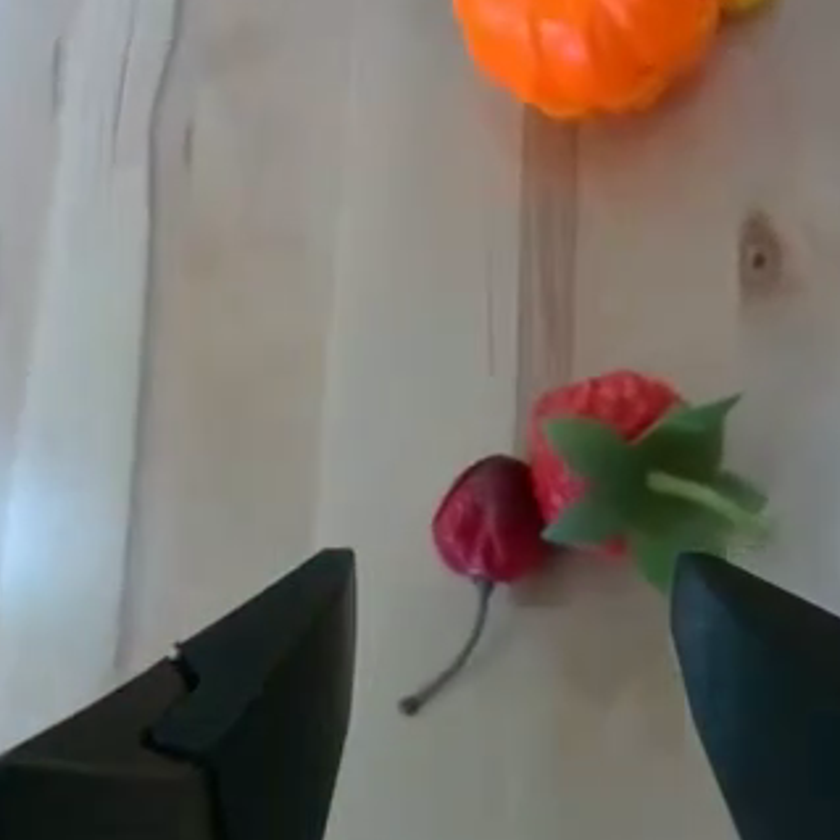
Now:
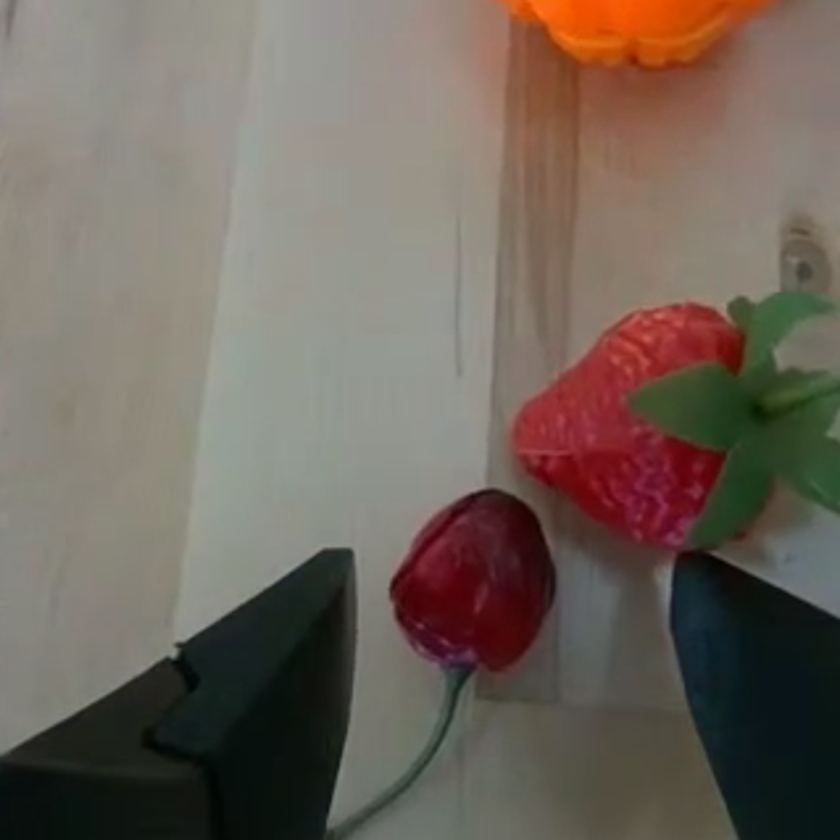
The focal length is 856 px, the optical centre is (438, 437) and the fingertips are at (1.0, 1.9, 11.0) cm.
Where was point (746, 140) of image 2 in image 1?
[713, 158]
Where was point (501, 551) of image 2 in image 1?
[500, 499]
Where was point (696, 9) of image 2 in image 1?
[625, 76]
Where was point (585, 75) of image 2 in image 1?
[582, 126]
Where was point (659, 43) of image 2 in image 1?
[612, 104]
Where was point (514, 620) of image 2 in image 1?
[520, 548]
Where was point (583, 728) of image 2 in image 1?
[590, 624]
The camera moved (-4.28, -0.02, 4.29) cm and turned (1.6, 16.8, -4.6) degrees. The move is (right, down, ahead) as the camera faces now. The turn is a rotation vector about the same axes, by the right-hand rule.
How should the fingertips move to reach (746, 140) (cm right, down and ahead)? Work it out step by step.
Match in image 1: (713, 158)
Lens distortion: small
Without the rotation = (713, 158) rotated by (-1.6, -16.8, 4.6) degrees = (471, 210)
Disparity in x = 471 − 746 = -275 px
Pixels from centre = 471 − 438 = 33 px
Depth = (focal length × move right − pixels from centre × move ahead) ÷ disparity = (856 × (-4.28) − 33 × 4.29) ÷ (-275) = (-3663.68 − 141.57) ÷ (-275) = -3805.25 ÷ (-275) = 13.8 cm
Right of the camera = (x − centre x) × depth ÷ focal length = (746 − 438) × 13.8 ÷ 856 = 5.0 cm
Down from the camera = (y − centre y) × depth ÷ focal length = (140 − 437) × 13.8 ÷ 856 = -4.8 cm
Offset = (right, down, depth) − fingertips = (5.0, -4.8, 13.8) − (1.0, 1.9, 11.0) = (4.0, -6.7, 2.8) cm
If I closed now, would that point be between the fingertips? no
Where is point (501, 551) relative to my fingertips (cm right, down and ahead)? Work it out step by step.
Match in image 1: (500, 499)
Lens distortion: small
Without the rotation = (500, 499) rotated by (-1.6, -16.8, 4.6) degrees = (239, 520)
Disparity in x = 239 − 501 = -262 px
Pixels from centre = 239 − 438 = -199 px
Depth = (focal length × move right − pixels from centre × move ahead) ÷ disparity = (856 × (-4.28) − (-199) × 4.29) ÷ (-262) = (-3663.68 − (-853.71)) ÷ (-262) = -2809.97 ÷ (-262) = 10.7 cm
Right of the camera = (x − centre x) × depth ÷ focal length = (501 − 438) × 10.7 ÷ 856 = 0.8 cm
Down from the camera = (y − centre y) × depth ÷ focal length = (551 − 437) × 10.7 ÷ 856 = 1.4 cm
Offset = (right, down, depth) − fingertips = (0.8, 1.4, 10.7) − (1.0, 1.9, 11.0) = (-0.2, -0.5, -0.3) cm
If I closed now, would that point be between the fingertips? yes
